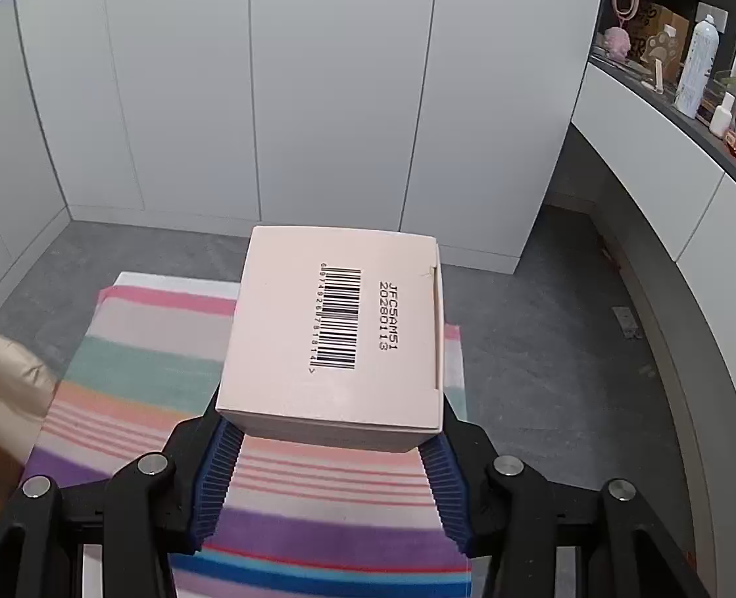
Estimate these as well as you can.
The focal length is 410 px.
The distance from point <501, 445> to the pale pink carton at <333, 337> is 101.9 centimeters.
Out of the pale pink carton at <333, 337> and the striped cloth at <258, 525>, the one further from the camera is the striped cloth.
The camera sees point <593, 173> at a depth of 166.6 centimeters.
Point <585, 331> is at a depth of 126.7 centimeters.
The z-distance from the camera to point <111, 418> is 43.6 centimeters.
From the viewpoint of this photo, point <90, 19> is 79.3 centimeters away.
